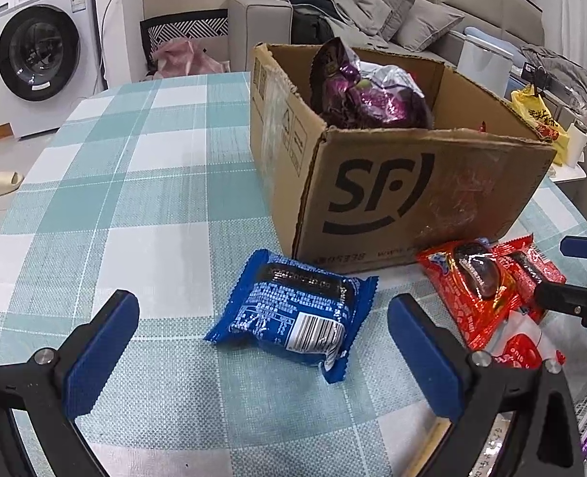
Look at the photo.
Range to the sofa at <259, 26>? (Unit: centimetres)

Depth: 114.9 cm.

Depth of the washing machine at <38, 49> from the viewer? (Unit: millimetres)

That's 912 mm.

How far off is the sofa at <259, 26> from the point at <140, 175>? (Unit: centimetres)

It comes to 126.4 cm.

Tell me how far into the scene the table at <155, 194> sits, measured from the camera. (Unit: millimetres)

Depth: 280 mm.

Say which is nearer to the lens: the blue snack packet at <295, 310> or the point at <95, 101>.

The blue snack packet at <295, 310>, it seems.

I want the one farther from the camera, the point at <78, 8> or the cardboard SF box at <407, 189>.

It's the point at <78, 8>.

